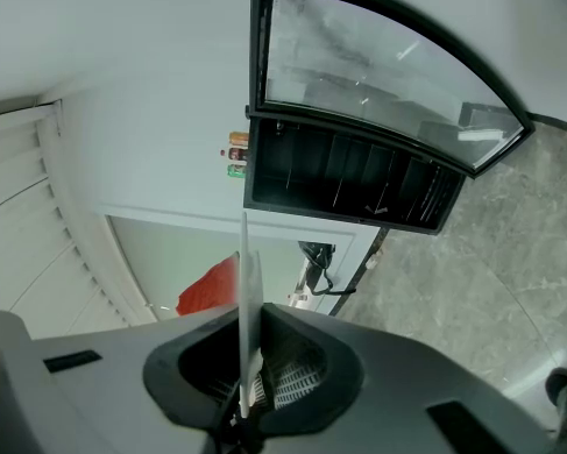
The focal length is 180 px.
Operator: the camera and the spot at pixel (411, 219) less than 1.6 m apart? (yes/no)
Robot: Yes
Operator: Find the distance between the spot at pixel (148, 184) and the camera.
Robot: Its depth is about 1.03 m.
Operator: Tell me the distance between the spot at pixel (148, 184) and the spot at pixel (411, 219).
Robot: Somewhere around 1.73 m.
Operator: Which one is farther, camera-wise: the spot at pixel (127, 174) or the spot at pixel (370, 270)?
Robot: The spot at pixel (370, 270) is farther.
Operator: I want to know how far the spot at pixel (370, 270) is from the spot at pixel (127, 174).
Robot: Estimated: 2.17 m.
